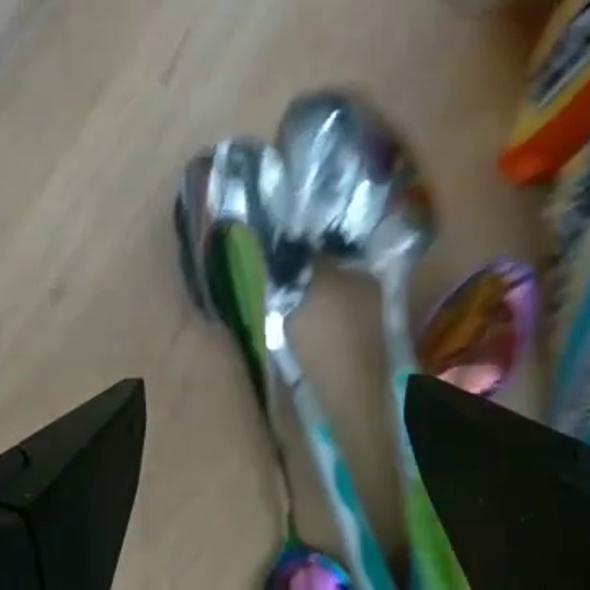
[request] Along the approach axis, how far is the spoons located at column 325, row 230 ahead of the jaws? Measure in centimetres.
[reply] Roughly 4.6 cm.
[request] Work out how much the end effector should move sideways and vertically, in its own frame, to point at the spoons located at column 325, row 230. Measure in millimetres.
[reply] Move the gripper 18 mm right and 24 mm up.
